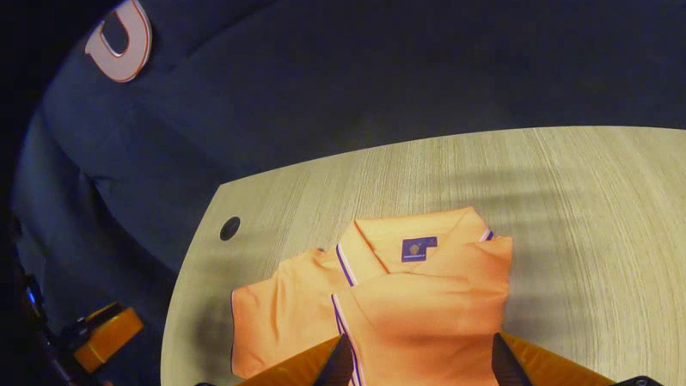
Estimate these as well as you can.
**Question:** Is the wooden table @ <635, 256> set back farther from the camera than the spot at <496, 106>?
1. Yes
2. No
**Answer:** 2.

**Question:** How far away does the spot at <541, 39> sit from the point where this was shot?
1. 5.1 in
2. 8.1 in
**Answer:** 2.

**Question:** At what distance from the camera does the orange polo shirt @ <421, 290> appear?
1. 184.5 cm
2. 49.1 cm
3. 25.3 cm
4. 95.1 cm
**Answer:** 3.

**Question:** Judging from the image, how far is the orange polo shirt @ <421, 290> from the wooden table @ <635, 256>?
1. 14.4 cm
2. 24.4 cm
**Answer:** 2.

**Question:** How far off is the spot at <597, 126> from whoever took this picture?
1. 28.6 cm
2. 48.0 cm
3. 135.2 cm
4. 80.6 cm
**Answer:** 1.

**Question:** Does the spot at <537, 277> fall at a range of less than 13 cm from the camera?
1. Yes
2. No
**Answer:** 2.

